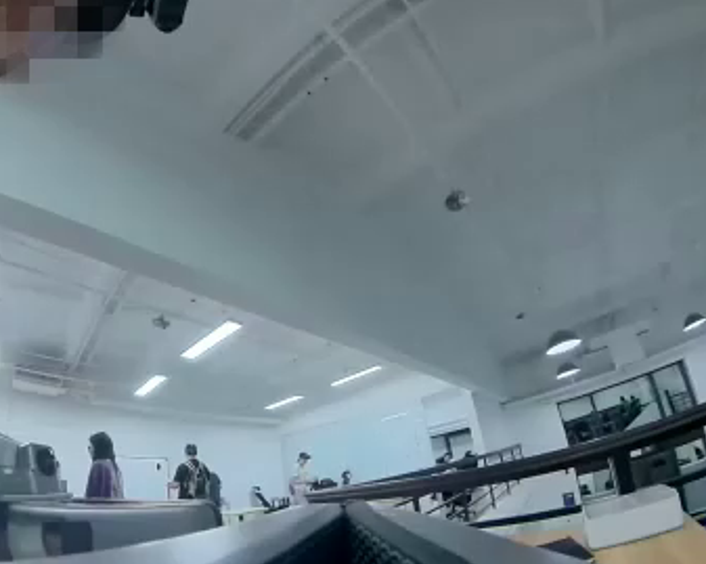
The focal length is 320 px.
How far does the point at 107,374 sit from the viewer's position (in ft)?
17.28

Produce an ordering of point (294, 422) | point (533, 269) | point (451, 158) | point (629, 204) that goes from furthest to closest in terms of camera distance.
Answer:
point (294, 422), point (533, 269), point (629, 204), point (451, 158)

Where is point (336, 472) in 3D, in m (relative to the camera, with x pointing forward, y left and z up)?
(5.356, 0.326, -3.645)

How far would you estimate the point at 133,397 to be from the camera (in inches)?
213.83

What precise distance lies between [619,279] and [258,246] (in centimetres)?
608.9

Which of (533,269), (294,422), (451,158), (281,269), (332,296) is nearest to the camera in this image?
(281,269)

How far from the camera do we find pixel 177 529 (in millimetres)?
106

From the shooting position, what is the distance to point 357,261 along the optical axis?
9.946 feet

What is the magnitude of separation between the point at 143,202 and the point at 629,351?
25.441 feet

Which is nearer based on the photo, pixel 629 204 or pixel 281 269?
pixel 281 269

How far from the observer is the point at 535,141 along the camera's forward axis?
2.89m

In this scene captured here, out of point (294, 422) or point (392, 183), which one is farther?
point (294, 422)

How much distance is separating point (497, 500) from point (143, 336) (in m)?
6.49

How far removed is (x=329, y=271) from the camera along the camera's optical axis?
2626 mm

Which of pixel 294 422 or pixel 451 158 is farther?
pixel 294 422

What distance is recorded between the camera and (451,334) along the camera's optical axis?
14.459ft

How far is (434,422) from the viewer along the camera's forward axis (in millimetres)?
5464

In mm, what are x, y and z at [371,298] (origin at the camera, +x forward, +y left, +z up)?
(3006, -179, -154)

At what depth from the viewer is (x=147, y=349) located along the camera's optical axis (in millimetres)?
4881

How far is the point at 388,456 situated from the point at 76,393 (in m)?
6.16

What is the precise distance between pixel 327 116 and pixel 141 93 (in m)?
1.40

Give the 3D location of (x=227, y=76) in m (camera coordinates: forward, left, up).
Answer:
(2.035, 0.856, 1.471)

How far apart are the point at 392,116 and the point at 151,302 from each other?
3822 mm
